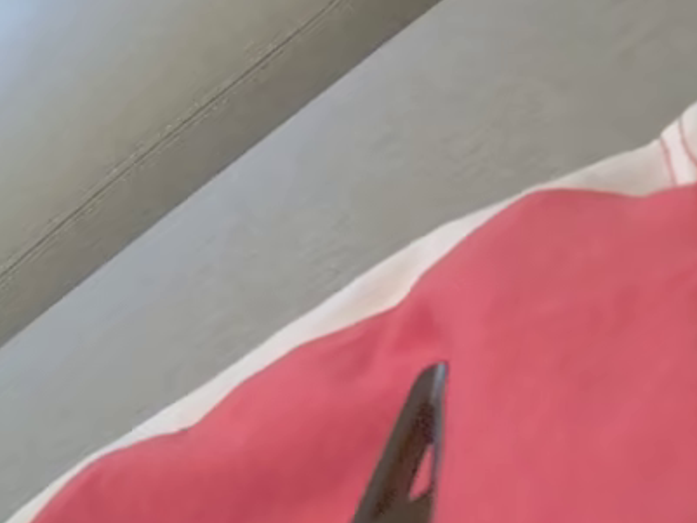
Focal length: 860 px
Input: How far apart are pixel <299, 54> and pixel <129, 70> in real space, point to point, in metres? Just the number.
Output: 0.111
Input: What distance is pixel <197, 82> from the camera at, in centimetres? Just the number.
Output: 50.8
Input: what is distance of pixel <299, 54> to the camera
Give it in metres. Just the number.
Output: 0.493
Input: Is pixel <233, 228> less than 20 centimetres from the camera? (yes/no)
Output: No.
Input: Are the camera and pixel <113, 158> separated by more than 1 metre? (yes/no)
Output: No.
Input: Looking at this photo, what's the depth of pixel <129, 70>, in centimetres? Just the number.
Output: 53.8
